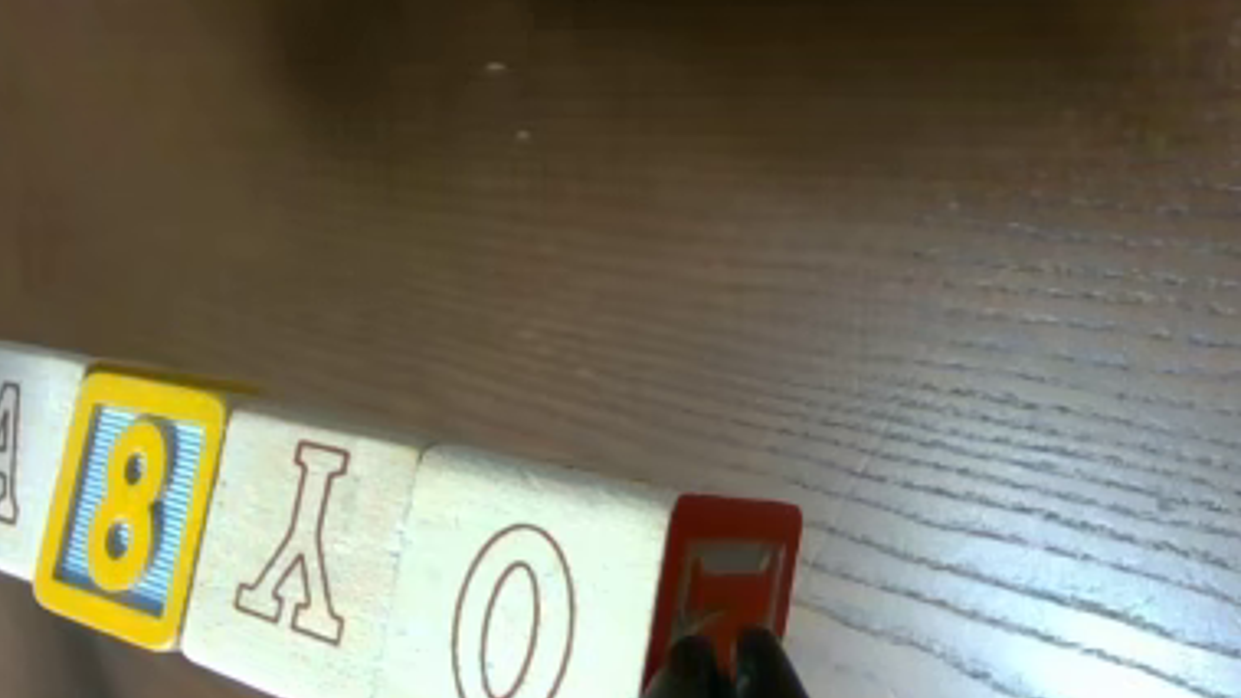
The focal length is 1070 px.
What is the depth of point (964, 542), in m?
0.21
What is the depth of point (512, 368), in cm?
26.6
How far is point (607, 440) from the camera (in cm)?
25.3
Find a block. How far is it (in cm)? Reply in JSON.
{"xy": [315, 480], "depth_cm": 12.4}
